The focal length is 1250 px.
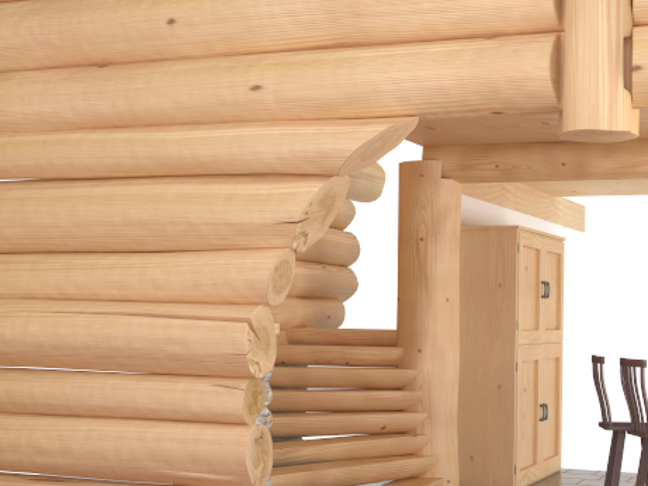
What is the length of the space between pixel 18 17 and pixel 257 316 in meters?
2.64

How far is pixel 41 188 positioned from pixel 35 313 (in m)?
0.86

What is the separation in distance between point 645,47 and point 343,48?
6.00 feet

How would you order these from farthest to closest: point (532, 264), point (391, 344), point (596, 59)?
1. point (532, 264)
2. point (391, 344)
3. point (596, 59)

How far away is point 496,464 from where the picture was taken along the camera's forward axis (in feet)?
36.7

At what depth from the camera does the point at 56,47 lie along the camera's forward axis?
8352 millimetres

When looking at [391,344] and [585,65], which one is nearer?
[585,65]

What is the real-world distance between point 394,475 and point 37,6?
450 cm

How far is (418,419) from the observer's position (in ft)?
34.5

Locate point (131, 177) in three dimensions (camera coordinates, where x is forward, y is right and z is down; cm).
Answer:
(826, -127, -43)

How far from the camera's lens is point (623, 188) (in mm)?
13985

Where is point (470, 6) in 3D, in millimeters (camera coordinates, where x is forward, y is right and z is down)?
(7185, 838, -1353)

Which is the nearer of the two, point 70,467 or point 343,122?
point 343,122

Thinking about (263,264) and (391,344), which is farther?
(391,344)

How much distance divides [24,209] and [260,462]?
236cm

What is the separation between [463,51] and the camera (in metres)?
7.18

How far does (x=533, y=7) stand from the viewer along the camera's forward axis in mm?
7047

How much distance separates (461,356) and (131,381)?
13.8ft

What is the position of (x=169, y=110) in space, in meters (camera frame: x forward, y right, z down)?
(7.96, -0.98, -0.84)

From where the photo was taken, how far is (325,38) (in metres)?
7.62

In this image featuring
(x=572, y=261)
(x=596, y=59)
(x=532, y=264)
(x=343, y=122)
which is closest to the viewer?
(x=596, y=59)

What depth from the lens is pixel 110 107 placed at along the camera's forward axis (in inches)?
320

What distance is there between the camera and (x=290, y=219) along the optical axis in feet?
25.1
